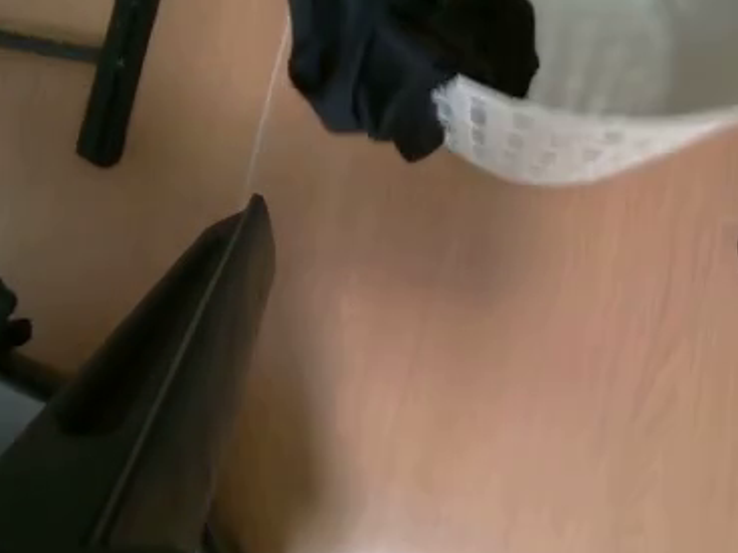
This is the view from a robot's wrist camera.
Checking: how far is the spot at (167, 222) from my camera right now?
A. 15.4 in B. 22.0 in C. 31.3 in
C
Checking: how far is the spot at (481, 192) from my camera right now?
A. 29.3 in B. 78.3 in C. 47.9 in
A
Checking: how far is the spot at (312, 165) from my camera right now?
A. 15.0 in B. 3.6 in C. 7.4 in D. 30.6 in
D
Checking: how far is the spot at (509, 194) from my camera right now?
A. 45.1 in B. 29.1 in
B
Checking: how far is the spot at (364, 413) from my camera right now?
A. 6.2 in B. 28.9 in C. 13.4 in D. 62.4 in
B
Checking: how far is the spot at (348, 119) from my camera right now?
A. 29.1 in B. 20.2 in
B
